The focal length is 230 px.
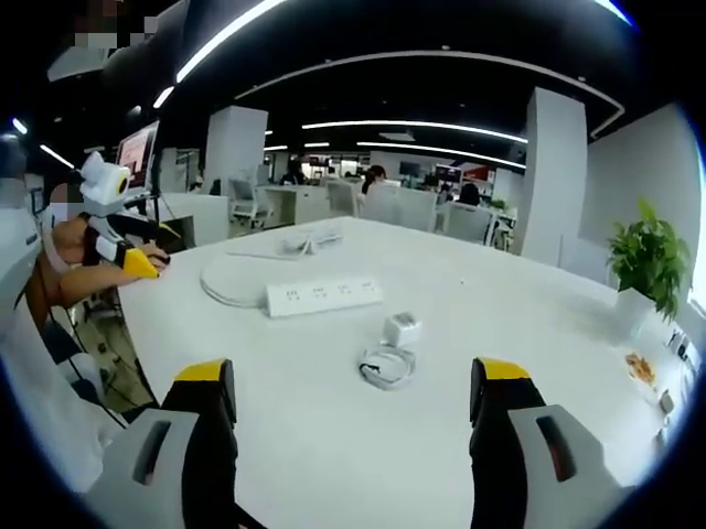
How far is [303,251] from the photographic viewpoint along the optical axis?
64.9 cm

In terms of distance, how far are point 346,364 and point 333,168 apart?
5428 millimetres

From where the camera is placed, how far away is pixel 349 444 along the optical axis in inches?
6.52

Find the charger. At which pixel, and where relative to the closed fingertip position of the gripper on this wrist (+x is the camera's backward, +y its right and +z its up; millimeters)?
(400,327), offset (-171, 54, -30)

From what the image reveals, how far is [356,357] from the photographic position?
0.286 metres

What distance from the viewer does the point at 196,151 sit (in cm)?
436.9

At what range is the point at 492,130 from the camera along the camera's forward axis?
11.426 feet

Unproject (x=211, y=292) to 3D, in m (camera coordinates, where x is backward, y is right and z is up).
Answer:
(-0.389, -0.272, -0.055)

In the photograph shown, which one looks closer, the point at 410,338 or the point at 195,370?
the point at 195,370

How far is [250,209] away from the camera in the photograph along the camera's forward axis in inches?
122.67

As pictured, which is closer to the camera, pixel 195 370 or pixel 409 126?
pixel 195 370

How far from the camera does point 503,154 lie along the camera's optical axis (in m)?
3.945

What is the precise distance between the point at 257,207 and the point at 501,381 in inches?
136.99

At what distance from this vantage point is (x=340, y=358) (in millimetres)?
280

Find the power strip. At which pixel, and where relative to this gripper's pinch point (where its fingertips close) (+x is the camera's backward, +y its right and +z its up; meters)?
(324,297), offset (-0.258, -0.057, 0.000)

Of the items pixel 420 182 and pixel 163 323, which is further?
pixel 420 182

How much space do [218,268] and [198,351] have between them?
0.986ft

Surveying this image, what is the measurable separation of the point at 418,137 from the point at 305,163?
2.754 m

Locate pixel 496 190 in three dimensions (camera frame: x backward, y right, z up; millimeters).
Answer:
(-4326, 3250, 1667)
